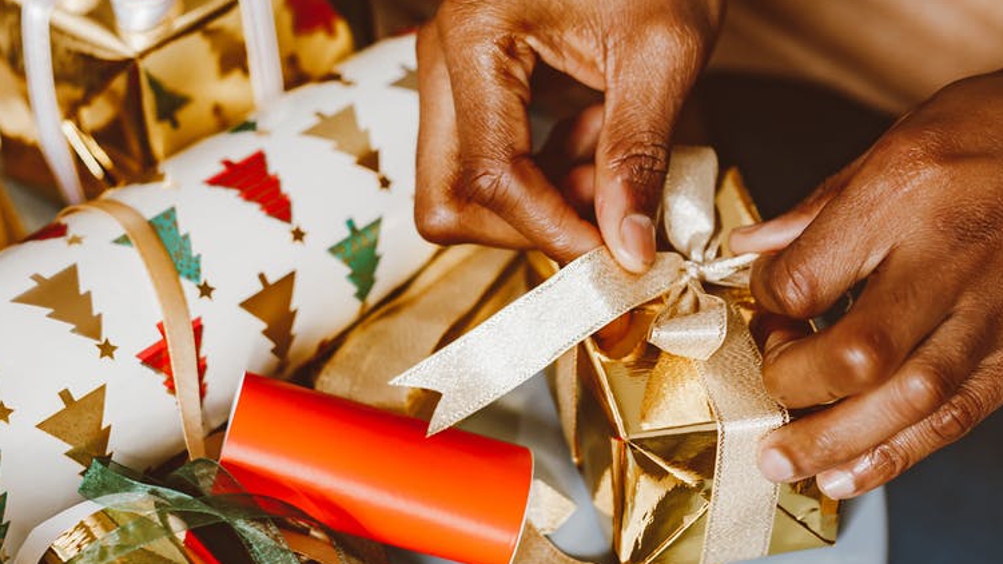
Depth of the red wrapping paper roll at pixel (381,473) from the viewer? Roughly is fine. Say it as you would aloud. Answer: Fifty centimetres
Work out how far the spot at pixel (253,183) is from the red wrapping paper roll at pixel (381,473). Roughly is fine. Say it as you would aloud. Answer: Thirteen centimetres
What depth would a depth sensor at the camera report for the spot at pixel (253,183)? Roughly is fine. Say it as you would aloud. Answer: Fifty-six centimetres
I want to know how far the spot at pixel (370,346) is from the camera. Roughly is fine. Say it as you would aloud. Answer: Fifty-seven centimetres
Say the depth of the spot at pixel (203,10). Roughly is fine. Say it as you would aloud. Answer: Sixty centimetres
How far does the camera sit from the spot at pixel (485,472)? Roughly is fine. Say it as you would aloud. Answer: Fifty-one centimetres
Tell me how far it is between the spot at pixel (485,472) and the spot at pixel (370,346). Roughly is fine. Say it as you would aloud. Answer: Ten centimetres
